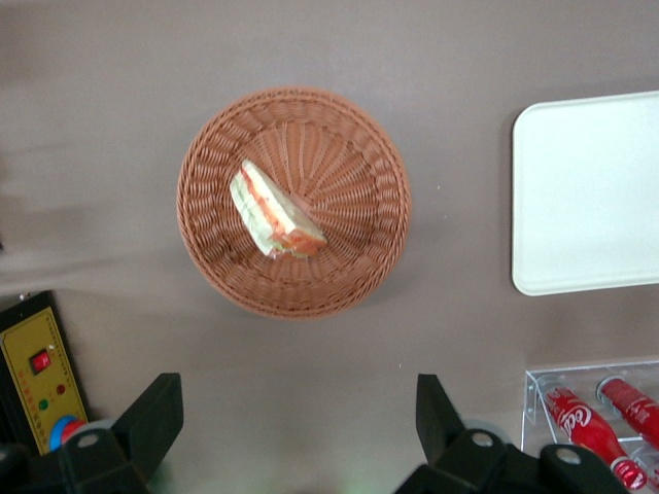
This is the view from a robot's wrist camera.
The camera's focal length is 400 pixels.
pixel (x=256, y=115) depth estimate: 49.3 centimetres
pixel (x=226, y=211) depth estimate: 54.4 centimetres
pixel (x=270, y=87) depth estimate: 51.6 centimetres
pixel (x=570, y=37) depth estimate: 50.4 centimetres
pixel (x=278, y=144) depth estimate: 52.4 centimetres
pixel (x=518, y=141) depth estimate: 53.2 centimetres
